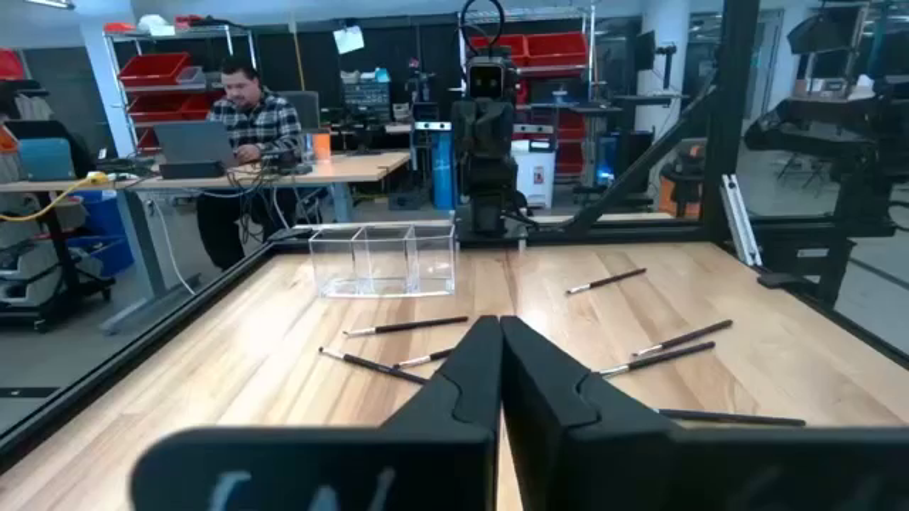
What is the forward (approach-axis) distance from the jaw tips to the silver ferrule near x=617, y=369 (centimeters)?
26.5 cm.
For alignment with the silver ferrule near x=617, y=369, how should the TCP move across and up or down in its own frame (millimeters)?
134 mm right, 183 mm down.
